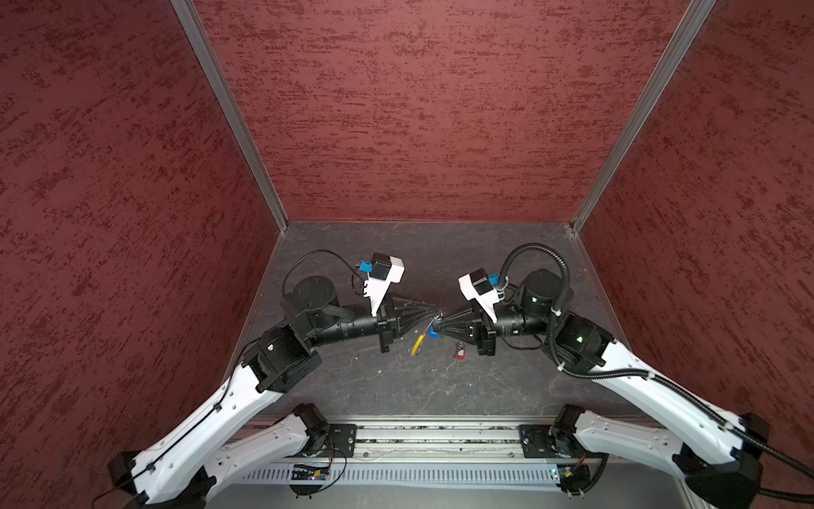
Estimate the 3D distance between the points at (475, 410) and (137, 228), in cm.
87.3
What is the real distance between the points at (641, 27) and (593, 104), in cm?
19.4
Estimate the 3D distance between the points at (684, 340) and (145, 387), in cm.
124.8
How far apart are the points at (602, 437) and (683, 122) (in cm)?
78.5
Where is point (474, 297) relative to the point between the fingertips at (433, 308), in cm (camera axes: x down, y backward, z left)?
-2.3, 2.7, -6.5
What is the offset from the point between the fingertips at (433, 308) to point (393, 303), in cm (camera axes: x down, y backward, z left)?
-1.5, 3.7, 6.5
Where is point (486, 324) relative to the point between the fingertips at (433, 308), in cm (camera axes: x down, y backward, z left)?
2.7, 0.7, -9.0
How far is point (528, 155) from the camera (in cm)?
102.9
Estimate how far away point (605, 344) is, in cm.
48.1
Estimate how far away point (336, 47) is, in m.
0.783
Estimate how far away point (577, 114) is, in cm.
92.6
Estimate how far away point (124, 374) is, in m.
0.591
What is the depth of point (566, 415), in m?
0.680
